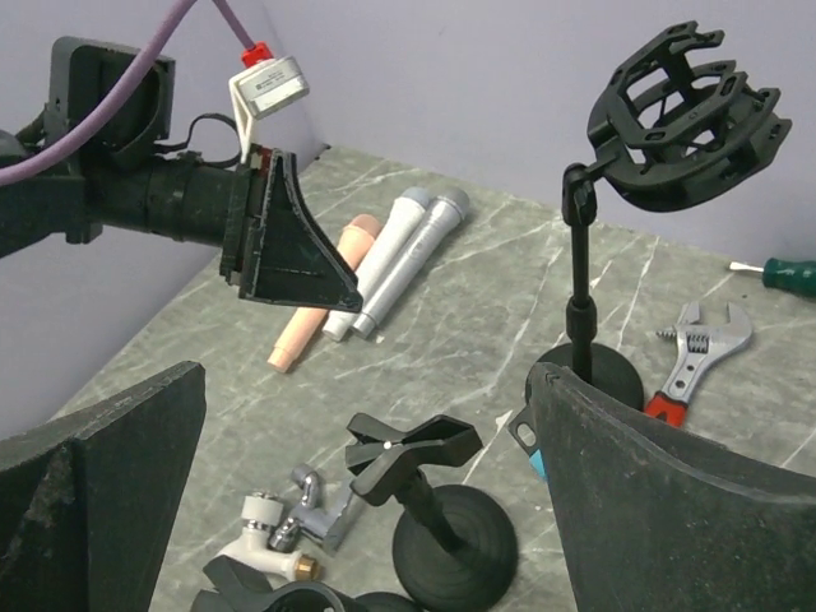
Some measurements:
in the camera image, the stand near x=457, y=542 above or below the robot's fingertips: Below
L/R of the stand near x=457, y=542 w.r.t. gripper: Right
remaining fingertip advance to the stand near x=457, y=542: 2.5 inches
